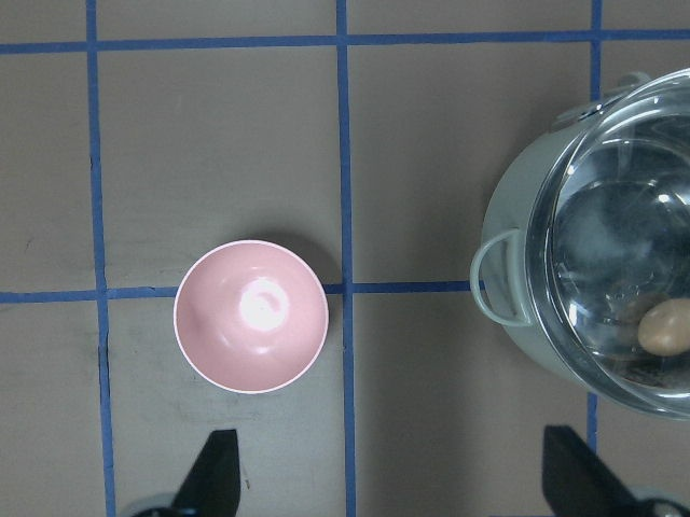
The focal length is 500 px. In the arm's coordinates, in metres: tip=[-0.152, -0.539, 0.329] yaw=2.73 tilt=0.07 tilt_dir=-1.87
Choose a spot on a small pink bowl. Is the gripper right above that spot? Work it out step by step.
Small pink bowl: pixel (250, 317)
Spot straight below the gripper: (363, 307)
Gap right in the picture ≈ -0.109 m
Gap up in the picture ≈ -0.007 m
Picture right, in the arm's axes = (cos(yaw), sin(yaw)) = (cos(2.73), sin(2.73)) = (-0.916, 0.400)
Picture up, in the arm's axes = (-sin(yaw), cos(yaw)) = (-0.400, -0.916)
Move = gap right × picture right + gap up × picture up = -0.109 × (-0.916, 0.400) + (-0.007) × (-0.400, -0.916) = (0.103, -0.037) m
Target = tip + move = (-0.152, -0.539) + (0.103, -0.037) = (-0.049, -0.576) m
Distance to move = √(0.103² + (-0.037)²) = 0.109 m
Lined up (within 0.02 m)? 0.109 ≥ 0.02, so no
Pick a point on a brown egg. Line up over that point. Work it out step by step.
Brown egg: pixel (664, 325)
Spot straight below the gripper: (363, 307)
Gap right in the picture ≈ 0.251 m
Gap up in the picture ≈ -0.008 m
Picture right, in the arm's axes = (cos(yaw), sin(yaw)) = (cos(2.73), sin(2.73)) = (-0.916, 0.400)
Picture up, in the arm's axes = (-sin(yaw), cos(yaw)) = (-0.400, -0.916)
Move = gap right × picture right + gap up × picture up = 0.251 × (-0.916, 0.400) + (-0.008) × (-0.400, -0.916) = (-0.227, 0.108) m
Target = tip + move = (-0.152, -0.539) + (-0.227, 0.108) = (-0.379, -0.431) m
Distance to move = √((-0.227)² + 0.108²) = 0.251 m
Lined up to begin with (within 0.02 m)? 0.251 ≥ 0.02, so no
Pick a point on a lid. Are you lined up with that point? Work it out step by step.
Lid: pixel (609, 226)
Spot straight below the gripper: (363, 307)
Gap right in the picture ≈ 0.215 m
Gap up in the picture ≈ 0.077 m
Picture right, in the arm's axes = (cos(yaw), sin(yaw)) = (cos(2.73), sin(2.73)) = (-0.916, 0.400)
Picture up, in the arm's axes = (-sin(yaw), cos(yaw)) = (-0.400, -0.916)
Move = gap right × picture right + gap up × picture up = 0.215 × (-0.916, 0.400) + 0.077 × (-0.400, -0.916) = (-0.228, 0.015) m
Target = tip + move = (-0.152, -0.539) + (-0.228, 0.015) = (-0.380, -0.524) m
Distance to move = √((-0.228)² + 0.015²) = 0.228 m
Lined up (within 0.02 m)? 0.228 ≥ 0.02, so no
